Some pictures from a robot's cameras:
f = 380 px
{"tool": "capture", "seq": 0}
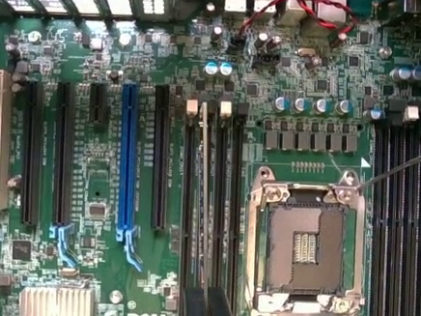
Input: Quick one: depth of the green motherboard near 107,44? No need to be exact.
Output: 241 mm
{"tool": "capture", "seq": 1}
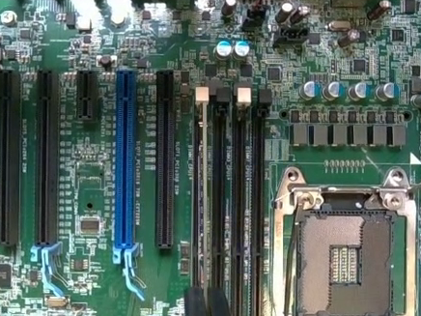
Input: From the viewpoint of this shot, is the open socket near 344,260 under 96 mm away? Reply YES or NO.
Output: NO
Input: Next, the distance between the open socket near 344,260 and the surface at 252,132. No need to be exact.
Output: 83 mm
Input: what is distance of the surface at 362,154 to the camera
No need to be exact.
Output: 210 mm
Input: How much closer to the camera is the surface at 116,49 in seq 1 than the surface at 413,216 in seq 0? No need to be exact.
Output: 60 mm
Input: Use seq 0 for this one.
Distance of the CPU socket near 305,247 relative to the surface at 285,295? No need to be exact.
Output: 33 mm
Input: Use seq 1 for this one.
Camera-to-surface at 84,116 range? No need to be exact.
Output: 189 mm
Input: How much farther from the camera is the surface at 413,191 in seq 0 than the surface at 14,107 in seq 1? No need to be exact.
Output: 69 mm
